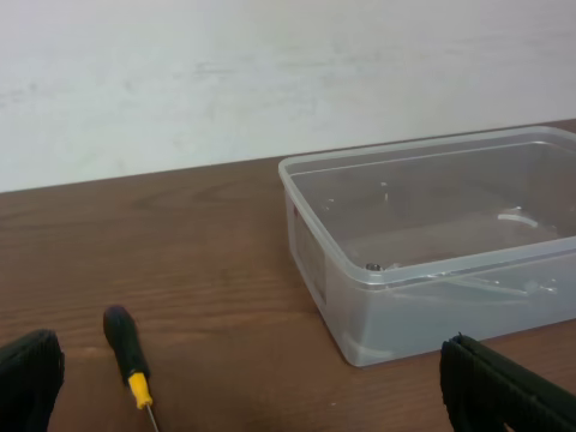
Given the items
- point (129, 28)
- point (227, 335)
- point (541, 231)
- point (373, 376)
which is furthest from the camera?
point (129, 28)

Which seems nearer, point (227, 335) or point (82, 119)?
point (227, 335)

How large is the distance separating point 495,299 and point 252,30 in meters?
0.429

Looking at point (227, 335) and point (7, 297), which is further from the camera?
point (7, 297)

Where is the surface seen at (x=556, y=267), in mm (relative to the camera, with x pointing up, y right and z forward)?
(-35, 182, 282)

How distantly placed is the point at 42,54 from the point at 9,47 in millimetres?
37

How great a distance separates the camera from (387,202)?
0.414 metres

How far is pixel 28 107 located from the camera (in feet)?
1.564

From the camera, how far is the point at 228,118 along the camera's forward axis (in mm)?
562

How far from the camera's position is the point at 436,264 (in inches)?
9.90

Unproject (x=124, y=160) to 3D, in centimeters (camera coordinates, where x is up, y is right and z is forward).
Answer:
(8.1, -23.8, 54.5)

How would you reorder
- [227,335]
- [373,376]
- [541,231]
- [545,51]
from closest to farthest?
[373,376]
[227,335]
[541,231]
[545,51]

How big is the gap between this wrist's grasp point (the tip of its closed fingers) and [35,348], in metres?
0.048

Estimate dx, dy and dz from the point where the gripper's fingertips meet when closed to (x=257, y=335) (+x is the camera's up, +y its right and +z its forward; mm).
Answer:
(-64, -16, 225)

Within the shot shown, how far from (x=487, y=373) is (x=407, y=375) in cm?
23.3

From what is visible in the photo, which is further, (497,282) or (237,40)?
(237,40)

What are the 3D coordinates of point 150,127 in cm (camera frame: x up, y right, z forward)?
(12.5, -19.5, 53.5)

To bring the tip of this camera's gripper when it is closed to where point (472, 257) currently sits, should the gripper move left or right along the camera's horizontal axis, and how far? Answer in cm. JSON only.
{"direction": "right", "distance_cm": 12.6}

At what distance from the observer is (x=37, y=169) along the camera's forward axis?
0.516m

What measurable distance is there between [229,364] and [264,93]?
0.393 meters

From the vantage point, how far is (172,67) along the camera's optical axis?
1.665ft

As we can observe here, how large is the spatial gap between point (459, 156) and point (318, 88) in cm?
24.6

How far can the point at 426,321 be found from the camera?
0.279 meters

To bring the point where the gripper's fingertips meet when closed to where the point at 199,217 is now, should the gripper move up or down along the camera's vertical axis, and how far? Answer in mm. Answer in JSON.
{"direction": "up", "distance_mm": 32}

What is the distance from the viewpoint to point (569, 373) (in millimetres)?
297

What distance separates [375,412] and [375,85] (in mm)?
477

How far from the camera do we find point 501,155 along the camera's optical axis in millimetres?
432
